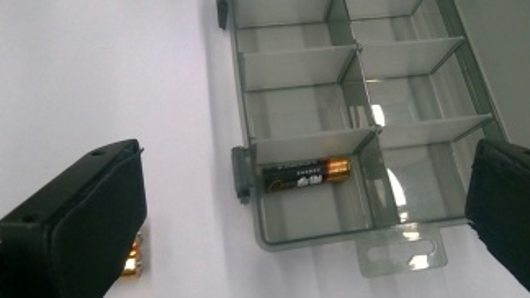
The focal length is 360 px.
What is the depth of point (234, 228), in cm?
19.9
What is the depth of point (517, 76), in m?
0.242
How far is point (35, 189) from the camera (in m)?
0.200
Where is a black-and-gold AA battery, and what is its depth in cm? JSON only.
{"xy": [298, 176], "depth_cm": 19.6}
